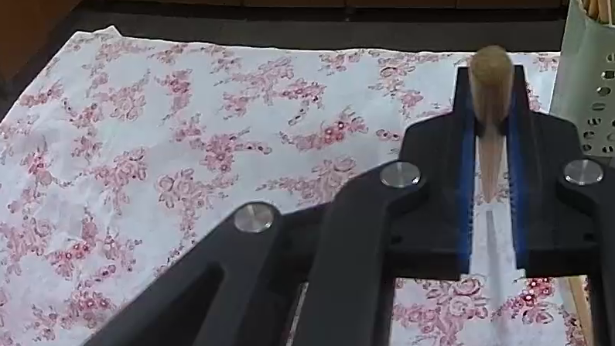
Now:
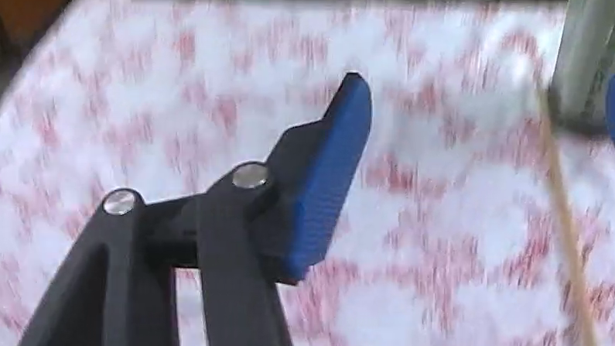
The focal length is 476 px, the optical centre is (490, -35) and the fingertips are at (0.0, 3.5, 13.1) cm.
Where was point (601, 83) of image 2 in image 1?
[595, 125]
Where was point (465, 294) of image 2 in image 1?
[470, 333]
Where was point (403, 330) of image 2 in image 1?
out of view
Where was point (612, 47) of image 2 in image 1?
[604, 91]
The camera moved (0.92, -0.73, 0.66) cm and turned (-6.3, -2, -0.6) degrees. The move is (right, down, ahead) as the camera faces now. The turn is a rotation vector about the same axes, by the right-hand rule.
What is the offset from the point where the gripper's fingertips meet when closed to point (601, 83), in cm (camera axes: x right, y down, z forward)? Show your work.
Same point in image 1: (595, 125)
Lens distortion: too large to triangulate
Depth ~ 32.5 cm
Right of the camera ~ 7.9 cm
Down from the camera ~ 8.4 cm
Offset = (right, down, depth) - fingertips = (7.9, 8.4, 32.5) - (0.0, 3.5, 13.1) = (7.9, 4.9, 19.4) cm
Between the fingers? no
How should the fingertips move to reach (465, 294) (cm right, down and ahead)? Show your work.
Same point in image 1: (470, 333)
Lens distortion: too large to triangulate
Depth ~ 24.0 cm
Right of the camera ~ -1.6 cm
Down from the camera ~ 20.1 cm
Offset = (right, down, depth) - fingertips = (-1.6, 20.1, 24.0) - (0.0, 3.5, 13.1) = (-1.6, 16.6, 10.9) cm
Between the fingers? no
